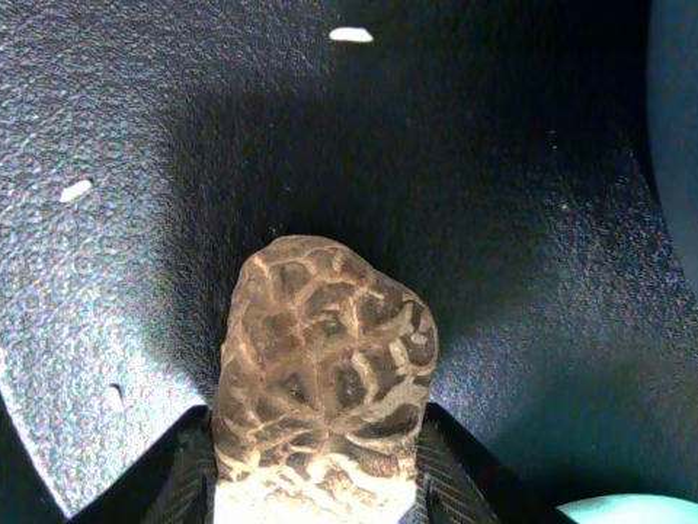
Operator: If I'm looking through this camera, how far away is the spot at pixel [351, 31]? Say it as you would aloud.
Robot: Eighty-one millimetres
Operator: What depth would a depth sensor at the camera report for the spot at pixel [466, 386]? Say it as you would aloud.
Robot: One hundred eight millimetres
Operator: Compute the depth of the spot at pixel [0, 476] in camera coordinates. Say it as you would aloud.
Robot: Ninety-seven millimetres
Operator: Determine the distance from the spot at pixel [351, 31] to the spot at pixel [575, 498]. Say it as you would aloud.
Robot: One hundred twenty-three millimetres
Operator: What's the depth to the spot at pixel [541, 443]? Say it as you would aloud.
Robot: One hundred sixteen millimetres
